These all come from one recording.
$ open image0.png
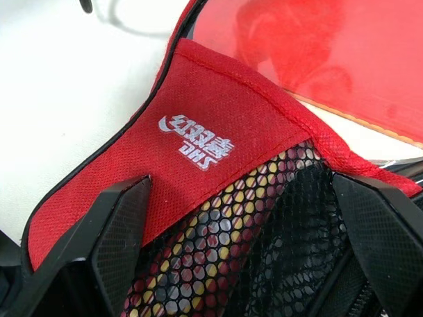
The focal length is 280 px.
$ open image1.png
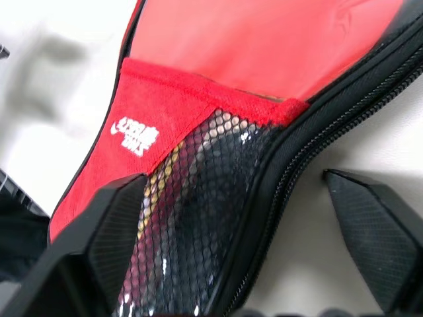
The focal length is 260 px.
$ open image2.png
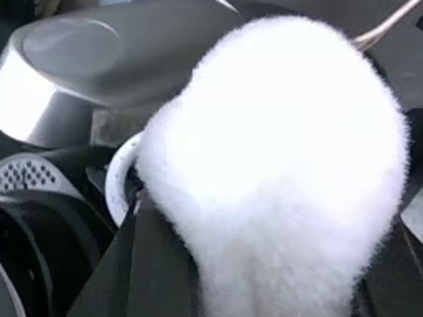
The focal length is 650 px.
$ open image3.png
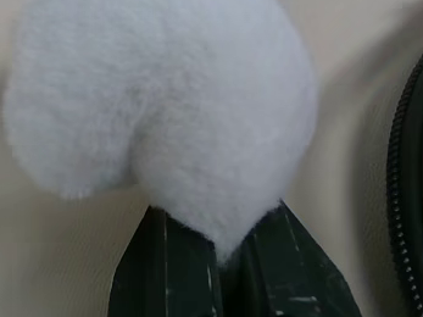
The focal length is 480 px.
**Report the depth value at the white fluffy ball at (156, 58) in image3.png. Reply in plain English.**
About 0.066 m.

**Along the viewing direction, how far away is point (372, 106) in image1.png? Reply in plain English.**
I'd estimate 0.085 m.

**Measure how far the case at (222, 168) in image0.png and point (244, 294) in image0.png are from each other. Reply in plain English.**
Just about 0.043 m.

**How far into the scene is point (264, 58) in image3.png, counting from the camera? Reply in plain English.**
Estimated at 0.069 m.

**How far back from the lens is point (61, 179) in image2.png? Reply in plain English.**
The depth is 0.245 m.

